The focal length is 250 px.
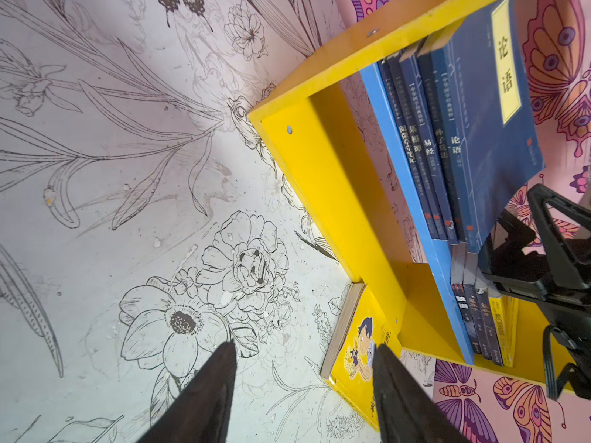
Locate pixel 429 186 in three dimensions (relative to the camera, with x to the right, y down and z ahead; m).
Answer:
(0.125, -0.031, 0.227)

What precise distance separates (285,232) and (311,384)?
0.19 metres

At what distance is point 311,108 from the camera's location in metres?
0.34

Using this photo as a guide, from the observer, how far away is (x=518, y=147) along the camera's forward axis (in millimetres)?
252

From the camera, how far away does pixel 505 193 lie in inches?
10.06

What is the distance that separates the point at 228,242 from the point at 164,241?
0.06 m

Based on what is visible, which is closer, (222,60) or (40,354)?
(40,354)

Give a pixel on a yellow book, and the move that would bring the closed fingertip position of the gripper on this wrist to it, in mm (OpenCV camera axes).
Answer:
(358,356), offset (97, 149, 296)

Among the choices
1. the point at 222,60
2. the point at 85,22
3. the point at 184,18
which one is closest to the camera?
the point at 85,22

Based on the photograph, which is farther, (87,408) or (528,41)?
(528,41)

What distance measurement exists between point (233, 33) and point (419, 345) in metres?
0.57

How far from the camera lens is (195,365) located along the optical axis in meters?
0.22

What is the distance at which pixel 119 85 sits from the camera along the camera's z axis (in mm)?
188

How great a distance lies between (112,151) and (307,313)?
264mm

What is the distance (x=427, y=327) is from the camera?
502 mm

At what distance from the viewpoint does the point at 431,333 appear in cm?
49.0

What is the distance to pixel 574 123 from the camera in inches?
17.74

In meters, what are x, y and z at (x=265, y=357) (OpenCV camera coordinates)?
(-0.032, 0.138, 0.275)
